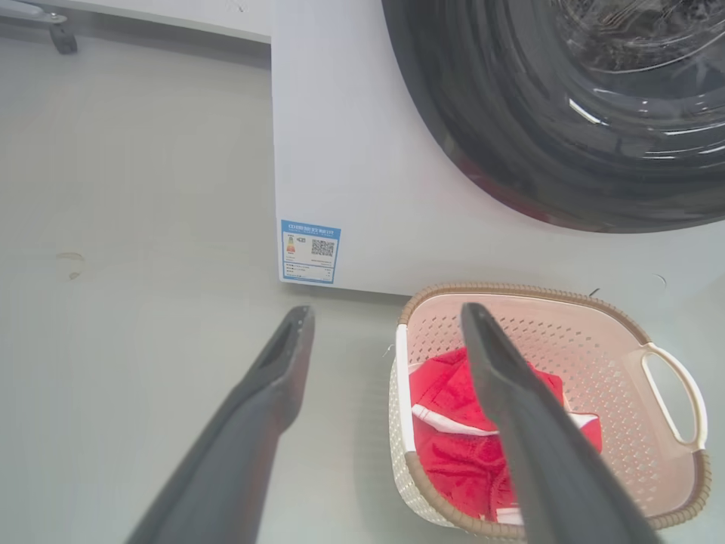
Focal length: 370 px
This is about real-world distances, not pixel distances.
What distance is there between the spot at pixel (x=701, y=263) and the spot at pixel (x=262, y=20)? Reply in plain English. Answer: Somewhere around 96.2 cm.
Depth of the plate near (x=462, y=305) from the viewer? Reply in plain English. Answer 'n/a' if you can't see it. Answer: n/a
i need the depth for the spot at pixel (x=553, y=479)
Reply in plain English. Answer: I'd estimate 5.5 cm.
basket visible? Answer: Yep.
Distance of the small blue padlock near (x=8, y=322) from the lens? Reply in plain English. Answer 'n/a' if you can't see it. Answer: n/a
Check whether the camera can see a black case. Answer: Nope.
